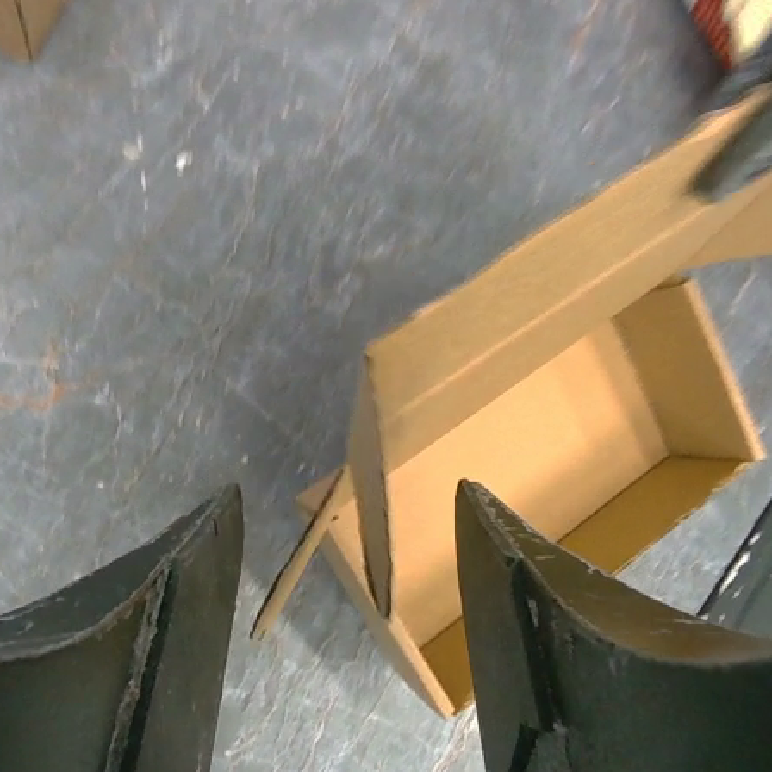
Along the gripper's pointing direction, the box at pixel <11, 26> lies ahead of the fingertips by 10 inches.
Relative to the end effector, the box at pixel <11, 26> falls on the left.
